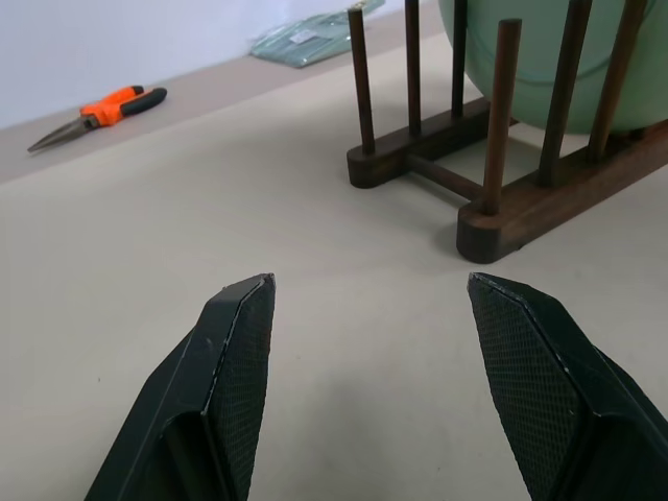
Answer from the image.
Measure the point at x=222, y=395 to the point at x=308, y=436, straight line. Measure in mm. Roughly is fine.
About 67 millimeters
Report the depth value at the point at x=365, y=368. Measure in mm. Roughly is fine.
About 142 millimeters
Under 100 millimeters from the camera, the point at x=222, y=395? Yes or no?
Yes
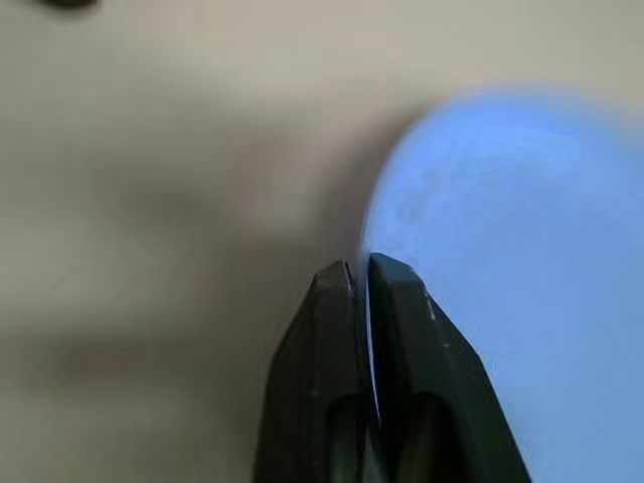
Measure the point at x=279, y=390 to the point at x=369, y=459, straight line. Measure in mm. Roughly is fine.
About 23 millimeters
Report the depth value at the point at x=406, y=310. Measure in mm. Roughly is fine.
About 71 millimeters
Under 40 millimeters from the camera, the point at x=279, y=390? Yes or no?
No
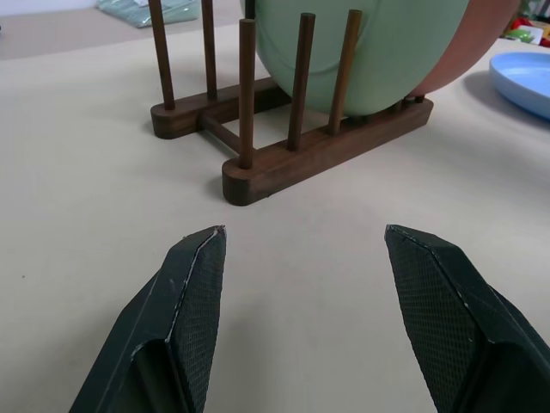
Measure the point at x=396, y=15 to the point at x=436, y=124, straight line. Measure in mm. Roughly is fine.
About 150 millimeters
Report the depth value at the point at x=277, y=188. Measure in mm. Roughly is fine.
About 209 millimeters
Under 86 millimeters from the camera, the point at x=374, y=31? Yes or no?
No
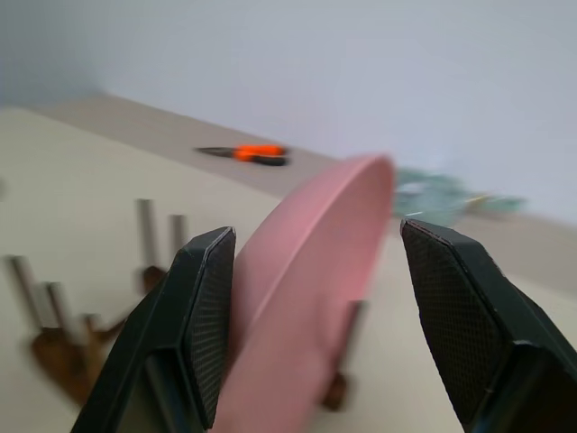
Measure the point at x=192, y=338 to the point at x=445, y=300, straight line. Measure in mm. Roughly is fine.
About 51 millimeters
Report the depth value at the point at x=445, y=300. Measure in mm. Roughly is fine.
About 74 millimeters
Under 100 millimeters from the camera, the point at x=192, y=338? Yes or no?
Yes
